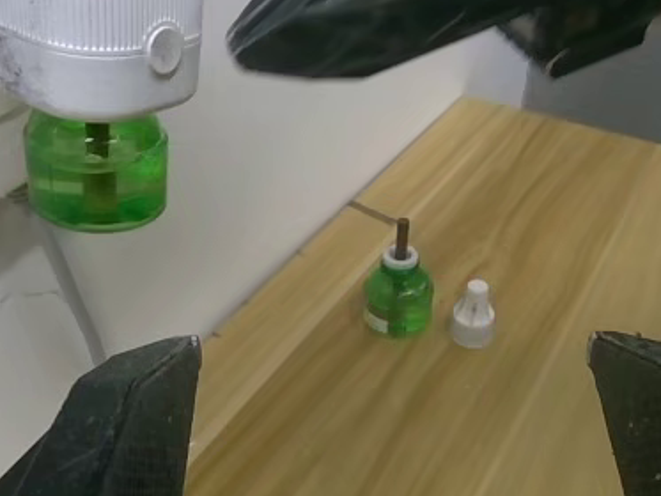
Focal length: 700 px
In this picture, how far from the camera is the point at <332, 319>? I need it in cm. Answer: 44.9
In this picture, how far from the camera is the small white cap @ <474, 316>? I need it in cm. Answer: 41.8
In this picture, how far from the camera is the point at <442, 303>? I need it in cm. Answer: 45.4
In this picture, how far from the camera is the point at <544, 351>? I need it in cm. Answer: 42.0
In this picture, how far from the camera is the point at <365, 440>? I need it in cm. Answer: 37.3
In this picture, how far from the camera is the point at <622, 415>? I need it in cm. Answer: 8.9
